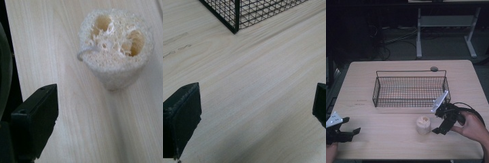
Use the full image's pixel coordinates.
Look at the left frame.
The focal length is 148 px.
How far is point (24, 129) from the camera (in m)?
0.064
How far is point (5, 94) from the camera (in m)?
0.280
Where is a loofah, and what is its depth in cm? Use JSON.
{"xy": [115, 47], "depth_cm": 11.0}
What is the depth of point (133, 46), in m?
0.114
